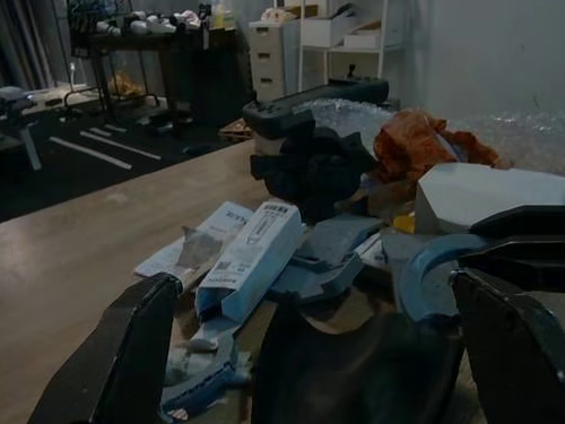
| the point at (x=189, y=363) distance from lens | 26.1 centimetres. |
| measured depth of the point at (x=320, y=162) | 43.7 centimetres. |
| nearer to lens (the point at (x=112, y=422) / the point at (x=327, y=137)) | The point at (x=112, y=422). |
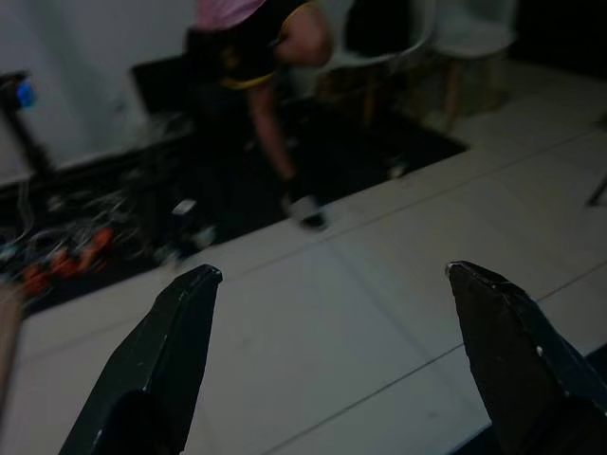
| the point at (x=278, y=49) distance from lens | 124.4 centimetres. |
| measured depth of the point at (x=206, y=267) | 10.7 centimetres. |
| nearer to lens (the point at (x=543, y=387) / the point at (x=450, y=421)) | The point at (x=543, y=387). |
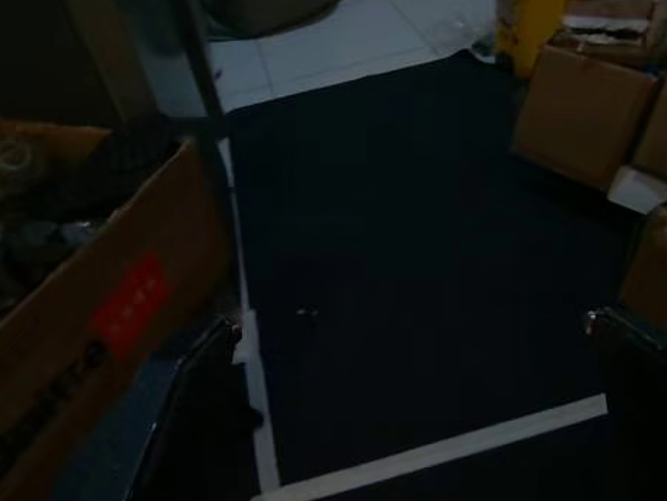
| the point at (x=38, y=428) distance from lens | 54.1 centimetres. |
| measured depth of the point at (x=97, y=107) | 90.3 centimetres. |
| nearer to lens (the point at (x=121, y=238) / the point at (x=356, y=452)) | The point at (x=121, y=238). |
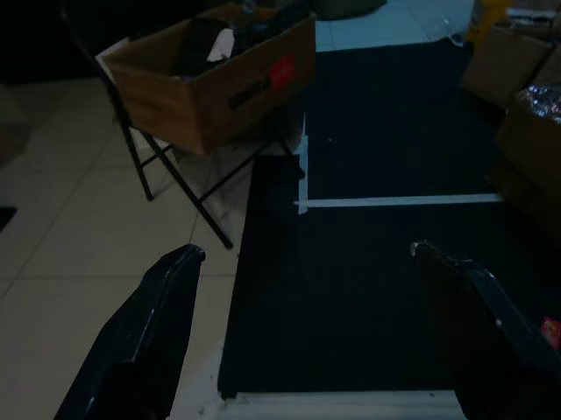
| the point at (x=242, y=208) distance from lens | 124.4 centimetres. |
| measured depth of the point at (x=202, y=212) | 106.2 centimetres. |
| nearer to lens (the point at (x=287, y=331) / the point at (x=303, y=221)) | The point at (x=287, y=331). |
